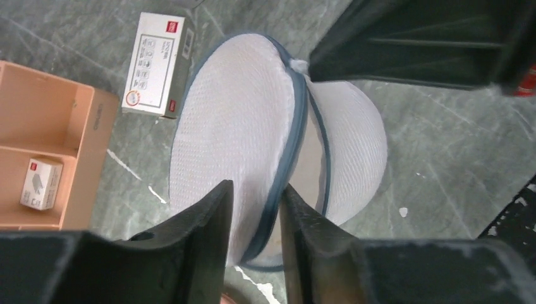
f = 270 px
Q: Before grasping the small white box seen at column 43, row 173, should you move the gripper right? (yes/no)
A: no
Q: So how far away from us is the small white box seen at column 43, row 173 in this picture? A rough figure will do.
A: 0.31 meters
